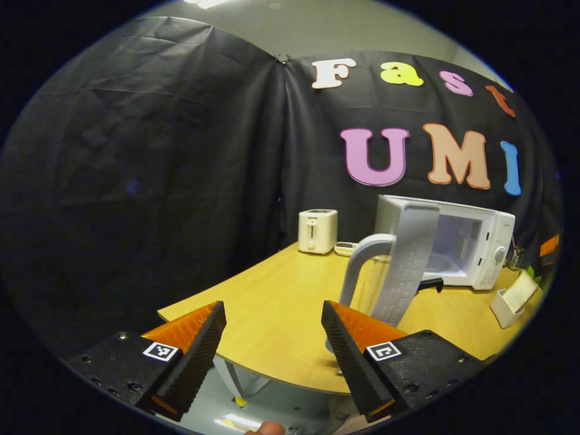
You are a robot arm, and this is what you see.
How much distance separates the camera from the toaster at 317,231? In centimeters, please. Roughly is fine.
69 centimeters
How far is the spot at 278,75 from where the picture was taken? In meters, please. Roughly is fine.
0.87 meters
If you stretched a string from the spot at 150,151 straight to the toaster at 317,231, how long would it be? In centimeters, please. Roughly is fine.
62 centimeters
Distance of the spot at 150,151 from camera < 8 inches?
no
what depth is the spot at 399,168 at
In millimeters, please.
696 millimeters
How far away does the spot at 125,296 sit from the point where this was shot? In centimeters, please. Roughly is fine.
35 centimeters
